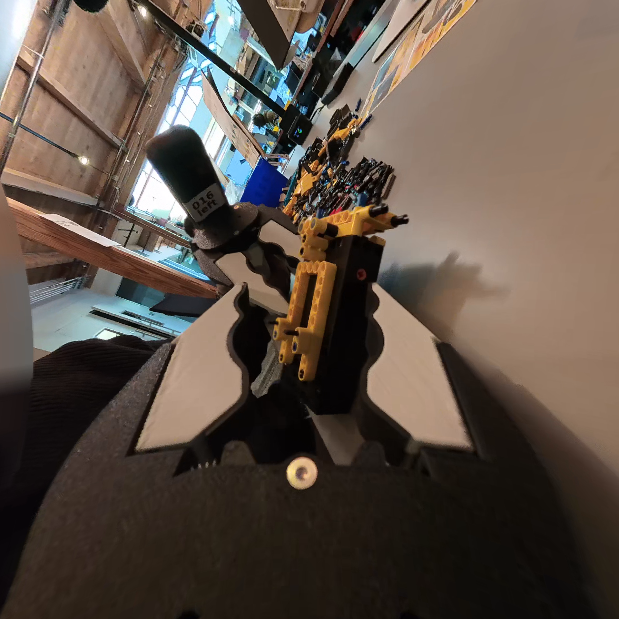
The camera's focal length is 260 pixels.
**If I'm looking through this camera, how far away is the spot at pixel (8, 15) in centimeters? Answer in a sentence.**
That's 153.9 centimeters.

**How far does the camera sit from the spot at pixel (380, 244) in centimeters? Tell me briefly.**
15.5 centimeters, roughly.

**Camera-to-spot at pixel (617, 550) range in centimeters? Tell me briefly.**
Around 6.2 centimeters.

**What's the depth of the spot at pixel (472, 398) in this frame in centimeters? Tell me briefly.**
Roughly 7.2 centimeters.

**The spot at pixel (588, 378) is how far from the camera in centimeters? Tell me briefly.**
Somewhere near 7.8 centimeters.

